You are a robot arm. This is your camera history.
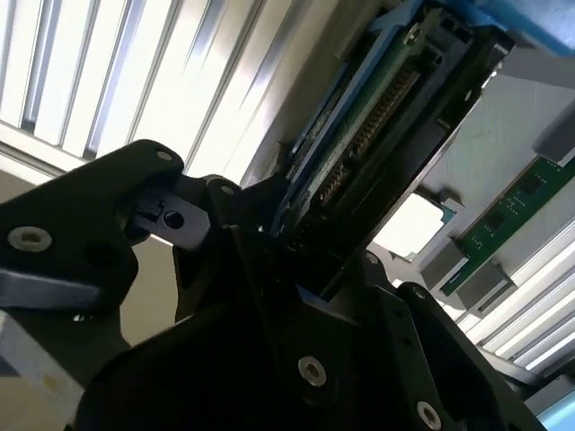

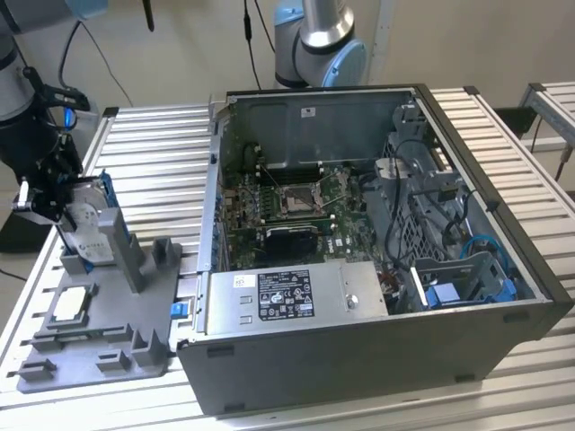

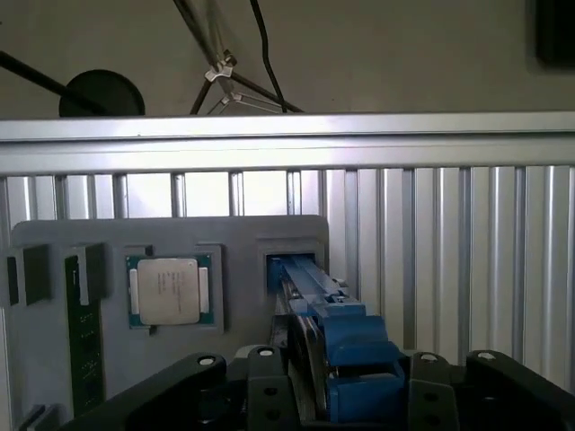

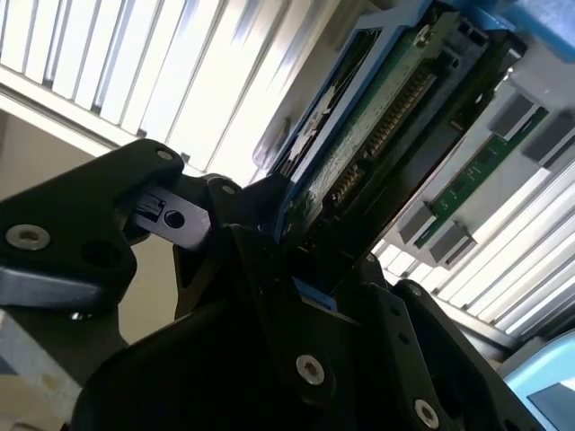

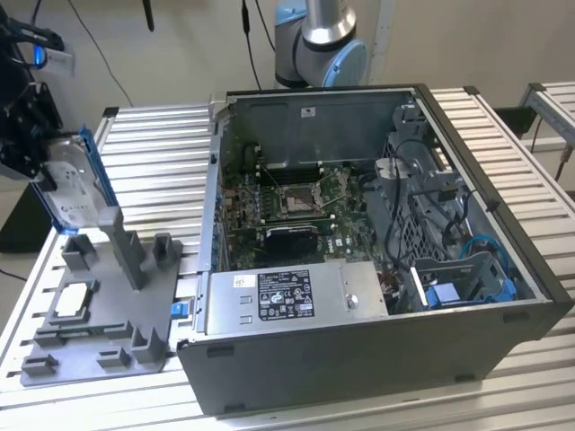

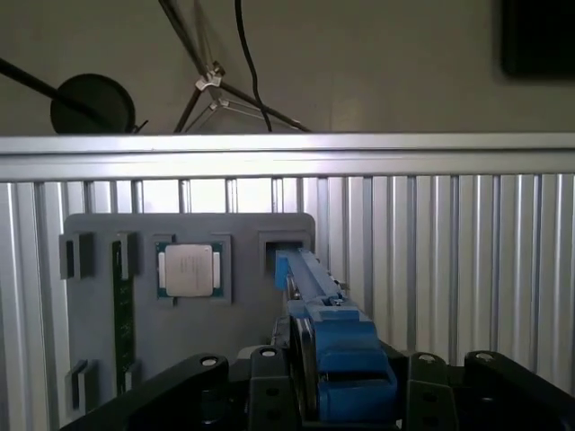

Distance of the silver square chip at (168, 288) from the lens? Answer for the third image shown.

The depth is 22.4 cm.

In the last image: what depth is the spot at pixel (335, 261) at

Close to 31.2 cm.

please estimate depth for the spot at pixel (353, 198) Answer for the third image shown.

24.8 cm from the camera.

